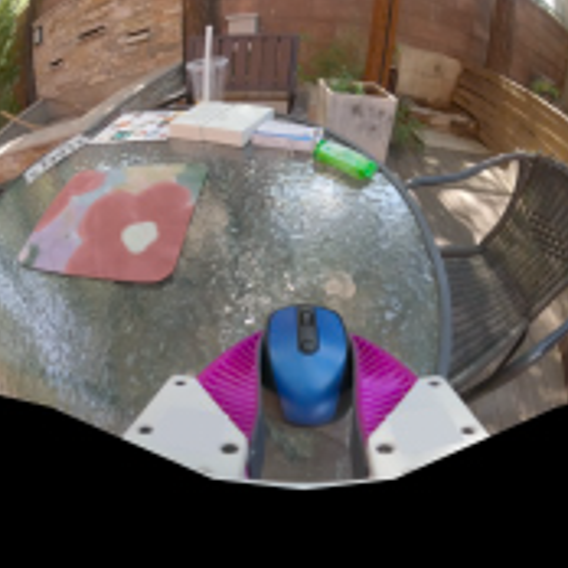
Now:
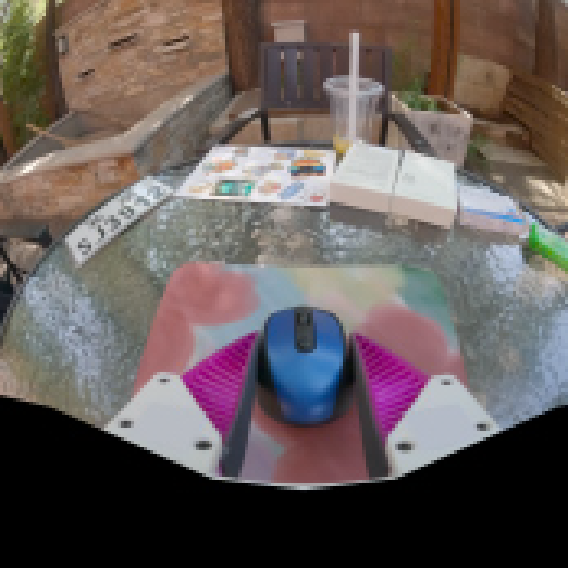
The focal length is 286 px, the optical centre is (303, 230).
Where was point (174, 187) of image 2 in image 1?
[90, 139]
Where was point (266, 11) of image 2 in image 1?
[222, 5]
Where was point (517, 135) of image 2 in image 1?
[462, 124]
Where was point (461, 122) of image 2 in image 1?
[385, 104]
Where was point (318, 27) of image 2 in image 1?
[270, 20]
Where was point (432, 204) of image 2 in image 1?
[227, 129]
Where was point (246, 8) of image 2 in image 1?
[203, 2]
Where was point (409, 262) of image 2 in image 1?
[196, 163]
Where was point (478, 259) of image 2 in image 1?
[252, 162]
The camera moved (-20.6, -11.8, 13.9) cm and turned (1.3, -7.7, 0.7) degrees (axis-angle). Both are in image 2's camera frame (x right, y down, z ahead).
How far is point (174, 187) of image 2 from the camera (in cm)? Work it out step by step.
Same point in image 1: (90, 139)
Lens distortion: too large to triangulate
Depth by eye ~ 37.8 cm
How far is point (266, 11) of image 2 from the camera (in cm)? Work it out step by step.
Same point in image 1: (222, 5)
Lens distortion: too large to triangulate
Depth by eye ~ 228.8 cm
